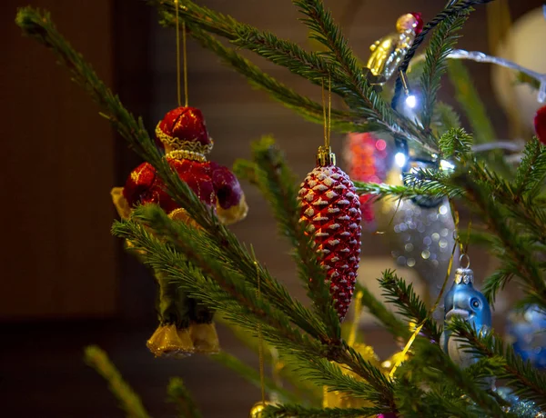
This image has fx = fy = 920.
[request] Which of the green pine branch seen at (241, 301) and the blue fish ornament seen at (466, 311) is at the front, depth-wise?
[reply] The green pine branch is nearer.
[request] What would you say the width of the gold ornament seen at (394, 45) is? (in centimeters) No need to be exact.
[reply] Around 2 centimeters, I'd say.
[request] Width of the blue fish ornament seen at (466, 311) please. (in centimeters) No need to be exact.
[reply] 3 centimeters wide.
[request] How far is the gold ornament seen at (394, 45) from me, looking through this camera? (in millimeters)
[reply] I'd estimate 658 millimeters.
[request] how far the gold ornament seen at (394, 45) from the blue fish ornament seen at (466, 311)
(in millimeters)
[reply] Roughly 197 millimeters in a straight line.
